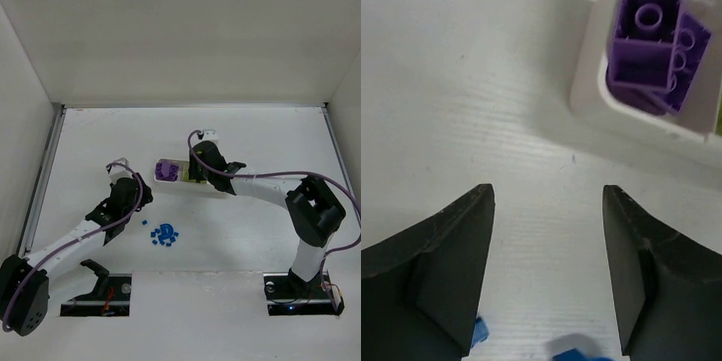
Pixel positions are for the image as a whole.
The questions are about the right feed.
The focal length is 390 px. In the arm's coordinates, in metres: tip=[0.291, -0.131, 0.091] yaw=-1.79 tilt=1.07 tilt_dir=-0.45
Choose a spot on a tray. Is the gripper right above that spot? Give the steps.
Tray: pixel (585, 91)
Where the gripper would land: (501, 196)
Error right in the image ≈ 0.039 m
Error up in the image ≈ 0.059 m
Image right, in the arm's axes = (cos(yaw), sin(yaw)) = (cos(-1.79), sin(-1.79)) = (-0.217, -0.976)
Image up, in the arm's axes = (-sin(yaw), cos(yaw)) = (0.976, -0.217)
Move = error right · image right + error up · image up = 0.039 · (-0.217, -0.976) + 0.059 · (0.976, -0.217) = (0.049, -0.051) m
Target = tip + move = (0.291, -0.131) + (0.049, -0.051) = (0.340, -0.182) m
Length of the move = √(0.049² + (-0.051)²) = 0.071 m
Lined up (within 0.02 m)? 0.071 ≥ 0.02, so no
